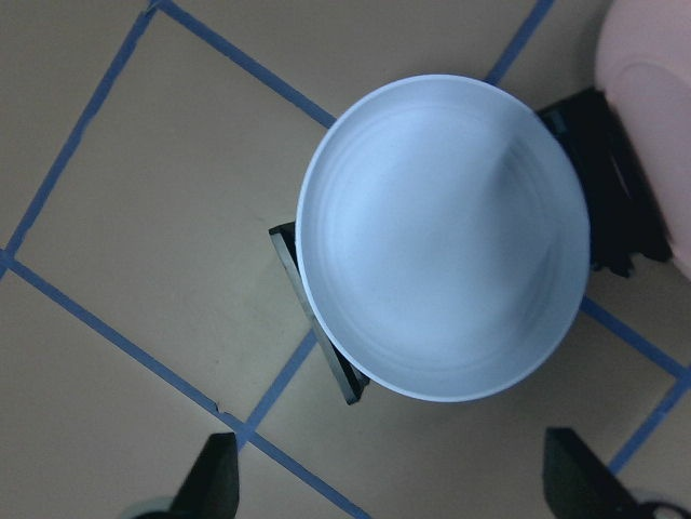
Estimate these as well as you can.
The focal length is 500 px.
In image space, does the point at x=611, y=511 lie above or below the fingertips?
In the picture, the point at x=611, y=511 is below the fingertips.

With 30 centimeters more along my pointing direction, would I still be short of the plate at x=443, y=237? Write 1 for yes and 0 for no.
0

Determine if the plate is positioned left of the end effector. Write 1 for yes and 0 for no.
0

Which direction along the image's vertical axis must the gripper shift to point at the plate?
Nudge it up.

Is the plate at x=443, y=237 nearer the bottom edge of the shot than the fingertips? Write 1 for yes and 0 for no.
0.

